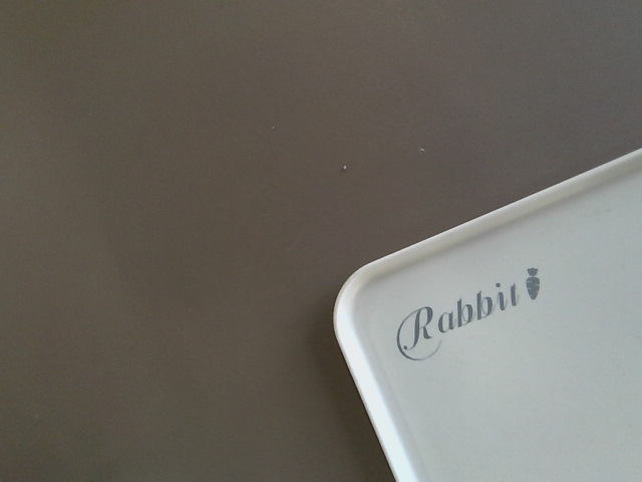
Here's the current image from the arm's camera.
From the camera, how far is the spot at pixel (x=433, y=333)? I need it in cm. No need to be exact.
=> 27 centimeters.
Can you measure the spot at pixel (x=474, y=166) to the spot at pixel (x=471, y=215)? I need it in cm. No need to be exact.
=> 3 centimeters.
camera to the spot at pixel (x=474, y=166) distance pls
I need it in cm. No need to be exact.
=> 27 centimeters.
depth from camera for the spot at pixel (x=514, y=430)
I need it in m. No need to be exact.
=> 0.26 meters.
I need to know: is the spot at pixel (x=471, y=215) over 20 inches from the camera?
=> No.
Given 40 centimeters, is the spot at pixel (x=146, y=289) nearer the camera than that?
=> Yes.
